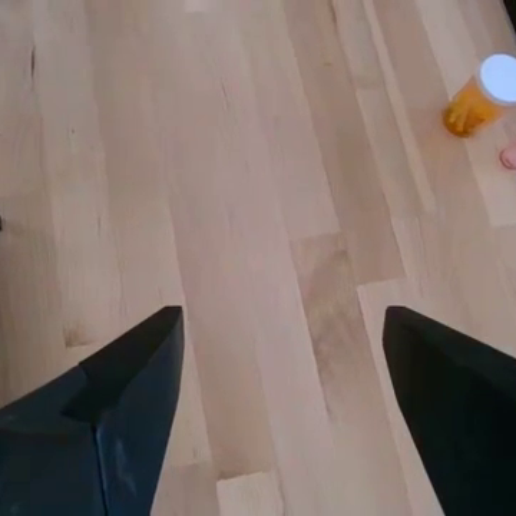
If I want the jaws centered on the white cap at 505,79 vertically in the wrist view, how far up or down do I go, in centimetres? Use signs: + is up. +5.9
Give me the range from the camera to the white cap at 505,79. Use centimetres. 38.0
What lateral correction lines the TCP up with the white cap at 505,79, in centimetres? Use signs: + is right. +20.8
